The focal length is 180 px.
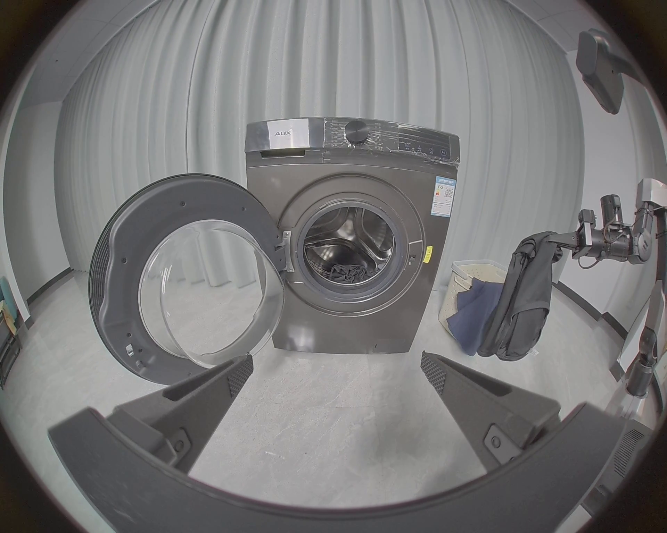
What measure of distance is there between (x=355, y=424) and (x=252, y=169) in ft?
2.72

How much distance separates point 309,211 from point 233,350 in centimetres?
40.3

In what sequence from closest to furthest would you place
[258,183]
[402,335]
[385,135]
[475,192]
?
1. [385,135]
2. [258,183]
3. [402,335]
4. [475,192]

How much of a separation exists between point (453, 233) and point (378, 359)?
0.87 meters

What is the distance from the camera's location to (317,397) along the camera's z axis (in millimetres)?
554

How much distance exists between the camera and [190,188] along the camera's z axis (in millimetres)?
238

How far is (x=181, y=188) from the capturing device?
22.4 cm

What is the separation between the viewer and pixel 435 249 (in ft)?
1.67

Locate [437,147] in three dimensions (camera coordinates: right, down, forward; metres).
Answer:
(0.274, -0.312, 0.380)

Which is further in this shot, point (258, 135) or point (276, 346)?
point (276, 346)

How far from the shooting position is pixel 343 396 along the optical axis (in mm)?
562

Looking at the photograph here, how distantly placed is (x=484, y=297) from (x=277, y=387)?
0.88 m

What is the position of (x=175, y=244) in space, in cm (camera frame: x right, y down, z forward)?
(-25.9, -3.7, 23.7)

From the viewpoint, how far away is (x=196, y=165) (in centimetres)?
81.2

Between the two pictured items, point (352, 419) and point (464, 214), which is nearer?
point (352, 419)

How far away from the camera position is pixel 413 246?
0.52m

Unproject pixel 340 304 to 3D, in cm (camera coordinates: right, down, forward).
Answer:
(2.4, 13.1, 60.6)

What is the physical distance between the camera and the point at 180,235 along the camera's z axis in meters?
0.24

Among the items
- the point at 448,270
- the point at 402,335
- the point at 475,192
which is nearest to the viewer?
the point at 402,335

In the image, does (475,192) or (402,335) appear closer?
(402,335)

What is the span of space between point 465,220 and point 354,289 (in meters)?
0.95

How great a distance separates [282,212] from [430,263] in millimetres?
472

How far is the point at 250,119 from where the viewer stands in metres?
0.74
